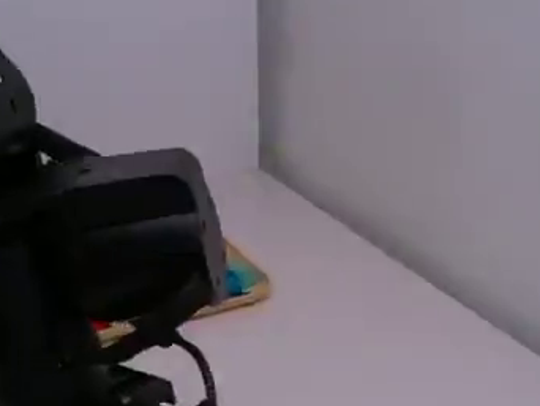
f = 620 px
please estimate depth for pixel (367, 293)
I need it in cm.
Approximately 66.6 cm.

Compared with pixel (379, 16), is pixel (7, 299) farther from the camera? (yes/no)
No

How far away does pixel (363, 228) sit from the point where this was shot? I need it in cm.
I'd estimate 84.0 cm.

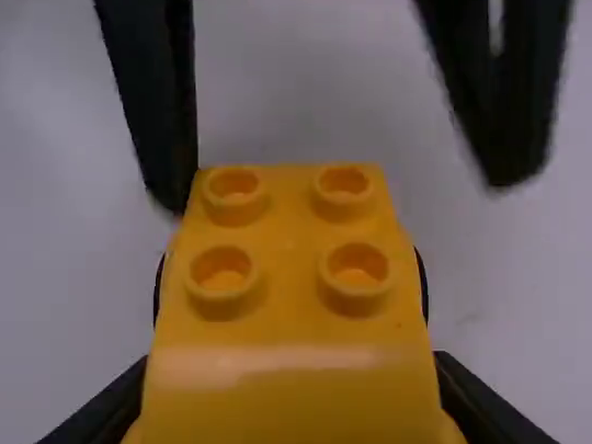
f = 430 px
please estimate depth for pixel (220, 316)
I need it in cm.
Approximately 6.4 cm.

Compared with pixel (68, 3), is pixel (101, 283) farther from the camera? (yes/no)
No

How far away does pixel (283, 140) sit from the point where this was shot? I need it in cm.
I'd estimate 18.3 cm.

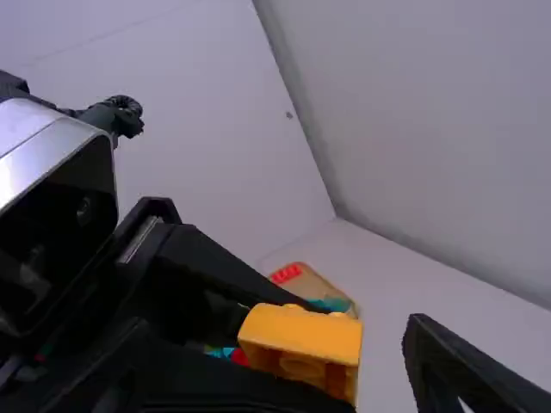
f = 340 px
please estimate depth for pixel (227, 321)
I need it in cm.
Approximately 12.5 cm.

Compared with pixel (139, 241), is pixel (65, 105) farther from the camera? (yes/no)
Yes

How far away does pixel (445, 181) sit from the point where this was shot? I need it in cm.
I'd estimate 51.9 cm.

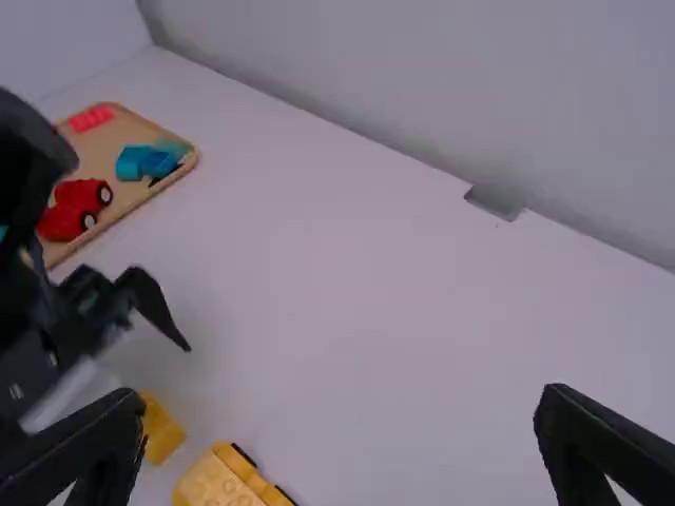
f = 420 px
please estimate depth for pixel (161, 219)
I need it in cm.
Approximately 51.3 cm.

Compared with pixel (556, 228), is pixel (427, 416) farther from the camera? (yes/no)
No

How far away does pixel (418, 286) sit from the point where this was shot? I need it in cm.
I'd estimate 42.5 cm.

